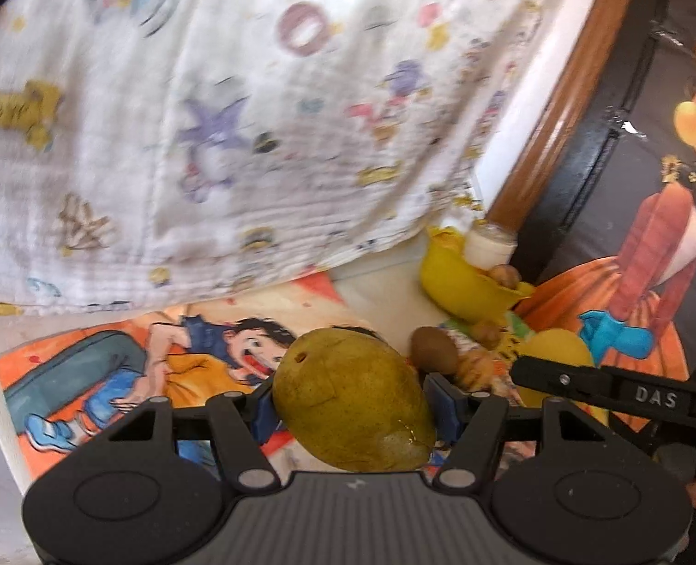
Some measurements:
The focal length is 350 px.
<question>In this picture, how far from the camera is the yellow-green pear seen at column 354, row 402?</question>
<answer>The estimated depth of the yellow-green pear seen at column 354, row 402 from the camera is 4.1 inches.</answer>
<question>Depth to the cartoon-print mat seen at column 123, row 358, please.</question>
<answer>The cartoon-print mat seen at column 123, row 358 appears at a camera distance of 7.9 inches.</answer>
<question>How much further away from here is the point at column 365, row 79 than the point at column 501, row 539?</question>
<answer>Compared with the point at column 501, row 539, the point at column 365, row 79 is farther from the lens by 7.1 inches.</answer>
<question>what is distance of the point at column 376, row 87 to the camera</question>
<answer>The range from the camera to the point at column 376, row 87 is 9.1 inches.</answer>
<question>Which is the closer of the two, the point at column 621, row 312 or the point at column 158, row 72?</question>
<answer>Of the point at column 621, row 312 and the point at column 158, row 72, the lower depth value goes to the point at column 158, row 72.</answer>
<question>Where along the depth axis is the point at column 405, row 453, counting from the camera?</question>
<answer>The distance from the camera to the point at column 405, row 453 comes out to 4.1 inches.</answer>
